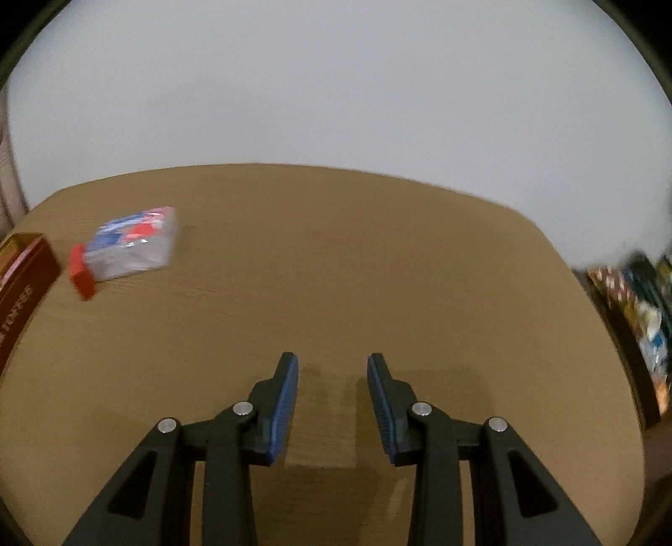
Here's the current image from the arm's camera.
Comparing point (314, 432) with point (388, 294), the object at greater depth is point (388, 294).
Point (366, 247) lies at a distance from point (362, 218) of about 2 inches.
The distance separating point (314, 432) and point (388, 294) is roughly 4 inches.
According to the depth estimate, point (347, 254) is 9 inches from the camera.
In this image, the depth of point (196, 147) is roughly 16 inches.
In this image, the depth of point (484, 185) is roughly 16 inches.
